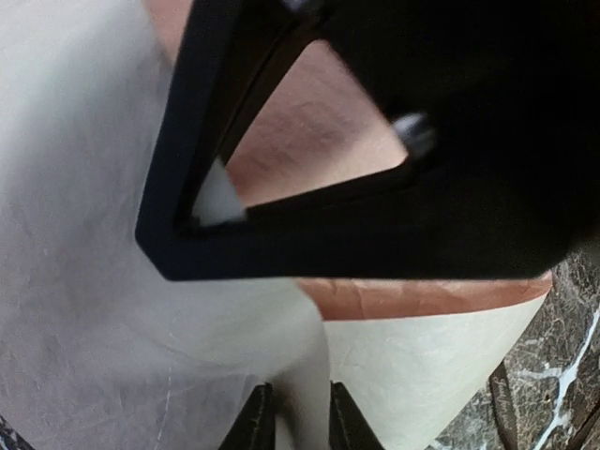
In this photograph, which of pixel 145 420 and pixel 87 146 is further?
pixel 87 146

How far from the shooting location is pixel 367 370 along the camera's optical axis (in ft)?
0.400

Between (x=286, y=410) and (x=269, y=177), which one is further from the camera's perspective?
(x=269, y=177)

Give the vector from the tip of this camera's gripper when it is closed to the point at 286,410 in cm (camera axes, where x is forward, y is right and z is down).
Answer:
(0.3, -0.4, 0.7)

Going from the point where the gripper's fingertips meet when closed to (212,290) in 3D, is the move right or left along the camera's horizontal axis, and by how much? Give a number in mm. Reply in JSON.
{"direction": "left", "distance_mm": 32}

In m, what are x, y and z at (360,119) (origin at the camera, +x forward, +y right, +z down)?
(0.143, 0.032, -0.050)

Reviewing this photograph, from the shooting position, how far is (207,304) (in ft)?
0.379

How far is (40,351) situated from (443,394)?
18.0cm

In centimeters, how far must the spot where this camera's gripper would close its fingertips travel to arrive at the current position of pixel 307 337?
2.4

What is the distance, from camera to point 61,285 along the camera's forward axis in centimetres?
11.5

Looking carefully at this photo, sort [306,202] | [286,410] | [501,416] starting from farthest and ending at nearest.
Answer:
[501,416] > [286,410] > [306,202]

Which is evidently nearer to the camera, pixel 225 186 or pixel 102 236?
pixel 225 186

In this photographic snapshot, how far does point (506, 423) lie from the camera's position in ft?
0.376

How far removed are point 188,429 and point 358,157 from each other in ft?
0.439

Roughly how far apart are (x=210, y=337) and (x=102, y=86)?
138 millimetres

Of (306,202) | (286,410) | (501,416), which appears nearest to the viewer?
(306,202)

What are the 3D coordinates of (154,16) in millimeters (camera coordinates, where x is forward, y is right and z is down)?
(153, -83, -126)

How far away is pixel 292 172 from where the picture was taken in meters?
0.136

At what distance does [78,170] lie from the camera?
12.9 cm

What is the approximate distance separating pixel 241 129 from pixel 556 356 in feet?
0.618

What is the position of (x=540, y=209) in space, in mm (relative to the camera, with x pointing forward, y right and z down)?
(29, 28, -2)

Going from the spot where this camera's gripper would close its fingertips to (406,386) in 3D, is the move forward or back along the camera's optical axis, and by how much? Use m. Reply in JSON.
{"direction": "forward", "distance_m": 0.027}

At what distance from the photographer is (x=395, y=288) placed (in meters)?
0.129

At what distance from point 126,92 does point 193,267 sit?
0.125 m

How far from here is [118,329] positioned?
114 millimetres

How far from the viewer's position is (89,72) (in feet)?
0.460

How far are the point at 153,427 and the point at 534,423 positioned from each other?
0.619ft
